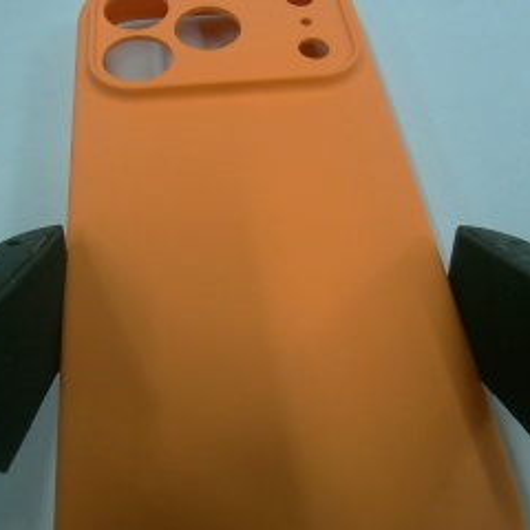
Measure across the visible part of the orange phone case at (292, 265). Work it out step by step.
Real size ≈ 6.9 cm
Endpoints: (69, 265), (442, 265)
Size in pixels = 442 - 69 = 373 px
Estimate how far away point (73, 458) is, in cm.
7.4
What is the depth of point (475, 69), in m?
0.134
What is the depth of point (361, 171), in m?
0.096
